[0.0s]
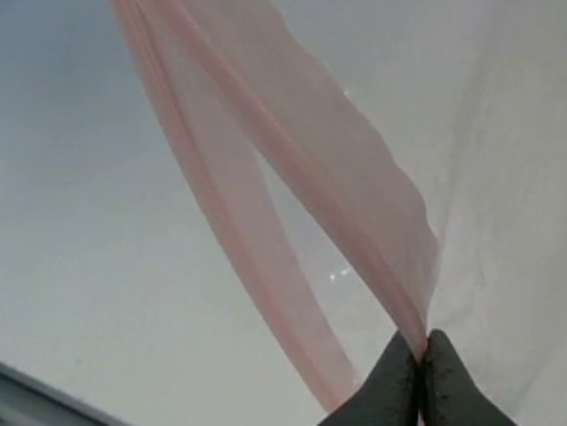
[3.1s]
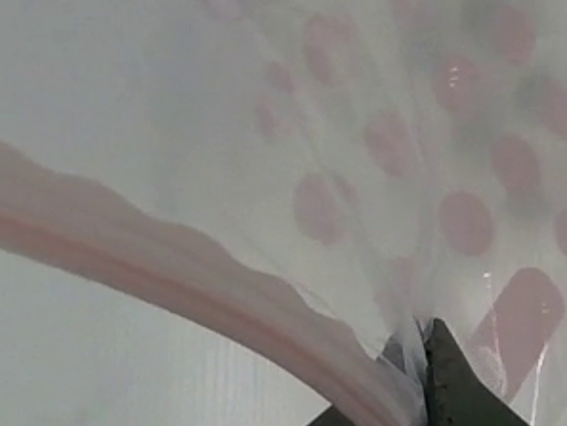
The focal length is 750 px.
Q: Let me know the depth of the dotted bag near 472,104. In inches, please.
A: approximately 14.2 in
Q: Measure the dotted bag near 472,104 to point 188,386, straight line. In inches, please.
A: approximately 7.8 in
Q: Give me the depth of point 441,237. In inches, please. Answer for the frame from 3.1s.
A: approximately 14.5 in
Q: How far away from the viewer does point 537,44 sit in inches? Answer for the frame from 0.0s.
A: approximately 13.7 in
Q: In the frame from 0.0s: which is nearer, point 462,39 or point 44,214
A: point 462,39
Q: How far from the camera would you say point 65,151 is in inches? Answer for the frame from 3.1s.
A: approximately 15.1 in
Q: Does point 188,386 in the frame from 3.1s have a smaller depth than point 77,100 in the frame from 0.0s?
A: yes
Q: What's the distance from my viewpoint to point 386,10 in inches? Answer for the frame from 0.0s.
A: approximately 14.7 in
